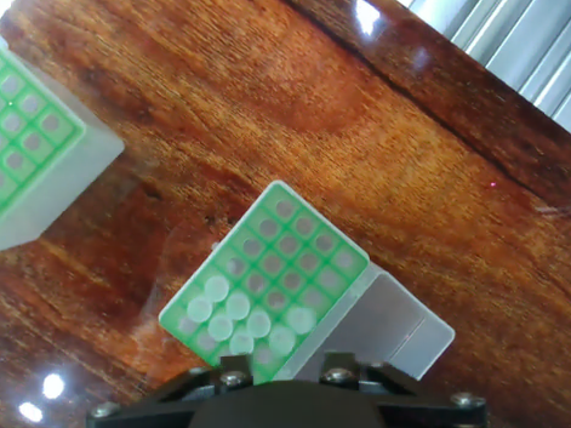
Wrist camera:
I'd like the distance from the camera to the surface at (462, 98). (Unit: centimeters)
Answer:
approximately 49.9 cm
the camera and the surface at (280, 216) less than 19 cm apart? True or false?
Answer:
false
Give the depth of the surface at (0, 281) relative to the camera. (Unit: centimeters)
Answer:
approximately 49.0 cm
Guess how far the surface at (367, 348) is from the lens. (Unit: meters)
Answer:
approximately 0.448 m
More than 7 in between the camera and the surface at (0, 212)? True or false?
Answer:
true
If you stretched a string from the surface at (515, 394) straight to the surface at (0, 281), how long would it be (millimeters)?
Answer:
approximately 478 mm
